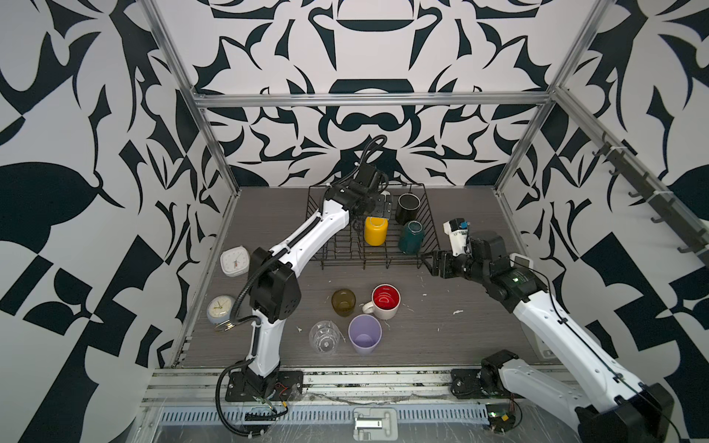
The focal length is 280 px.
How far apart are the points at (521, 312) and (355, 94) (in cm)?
79.9
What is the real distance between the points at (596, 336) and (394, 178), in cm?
85.4
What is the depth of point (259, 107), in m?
0.99
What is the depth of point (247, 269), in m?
0.53
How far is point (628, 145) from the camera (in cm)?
69.6
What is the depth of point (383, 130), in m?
1.07
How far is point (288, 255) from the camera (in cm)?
51.7
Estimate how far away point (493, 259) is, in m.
0.57
